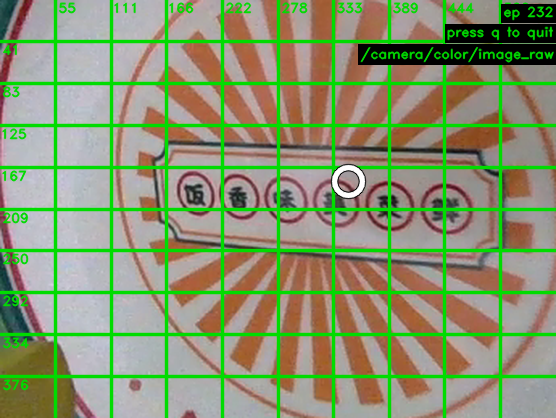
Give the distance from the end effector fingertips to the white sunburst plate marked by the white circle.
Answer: 6 cm.
